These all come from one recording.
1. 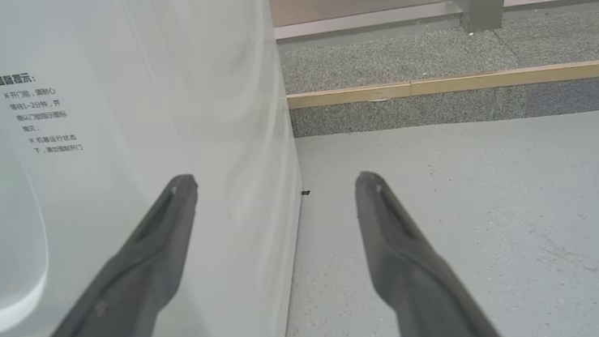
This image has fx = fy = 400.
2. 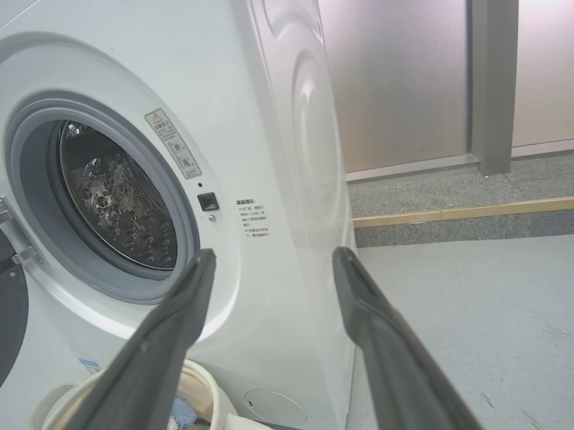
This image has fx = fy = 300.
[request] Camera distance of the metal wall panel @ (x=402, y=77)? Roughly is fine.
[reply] 1.07 meters
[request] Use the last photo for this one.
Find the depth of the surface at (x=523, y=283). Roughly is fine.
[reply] 0.74 meters
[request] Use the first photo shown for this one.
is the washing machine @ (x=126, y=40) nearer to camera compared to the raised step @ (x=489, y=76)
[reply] yes
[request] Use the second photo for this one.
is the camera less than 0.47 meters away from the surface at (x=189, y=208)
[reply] yes
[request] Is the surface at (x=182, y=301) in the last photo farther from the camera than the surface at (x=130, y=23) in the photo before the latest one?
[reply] no
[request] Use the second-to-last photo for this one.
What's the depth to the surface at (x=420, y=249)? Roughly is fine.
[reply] 0.08 meters
